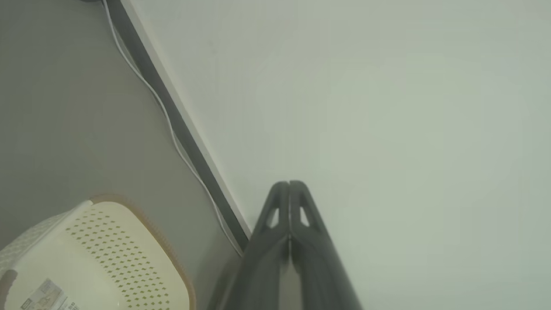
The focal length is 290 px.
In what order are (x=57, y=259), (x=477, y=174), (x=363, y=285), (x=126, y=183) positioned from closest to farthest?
(x=57, y=259), (x=126, y=183), (x=477, y=174), (x=363, y=285)

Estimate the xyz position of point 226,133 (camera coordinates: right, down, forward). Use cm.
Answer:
(-13.7, -6.1, 83.1)

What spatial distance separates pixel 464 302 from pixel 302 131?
0.881 m

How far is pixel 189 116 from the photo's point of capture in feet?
2.692

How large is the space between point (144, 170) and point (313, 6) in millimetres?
543

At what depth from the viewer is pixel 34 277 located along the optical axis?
42.8cm

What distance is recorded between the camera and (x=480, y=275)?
2.881 feet

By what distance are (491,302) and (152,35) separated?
1378 mm

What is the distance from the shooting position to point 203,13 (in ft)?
2.245

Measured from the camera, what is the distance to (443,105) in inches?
25.89

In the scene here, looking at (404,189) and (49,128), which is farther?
(404,189)

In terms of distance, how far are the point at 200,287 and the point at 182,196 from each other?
0.256 meters

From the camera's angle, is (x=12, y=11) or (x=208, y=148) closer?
(x=12, y=11)

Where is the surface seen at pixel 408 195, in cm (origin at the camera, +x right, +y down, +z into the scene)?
(38.5, 11.5, 79.4)

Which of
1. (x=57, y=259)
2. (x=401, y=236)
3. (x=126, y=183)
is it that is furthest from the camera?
(x=401, y=236)

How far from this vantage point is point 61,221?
32.8cm

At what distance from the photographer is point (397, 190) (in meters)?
0.797

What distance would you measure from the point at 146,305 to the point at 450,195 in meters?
0.792

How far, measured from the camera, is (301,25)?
649 mm

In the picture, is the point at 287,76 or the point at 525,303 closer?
the point at 287,76

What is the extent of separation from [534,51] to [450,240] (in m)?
0.565

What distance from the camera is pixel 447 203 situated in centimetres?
77.8

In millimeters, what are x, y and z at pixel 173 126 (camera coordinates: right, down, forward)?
(-287, -82, 835)
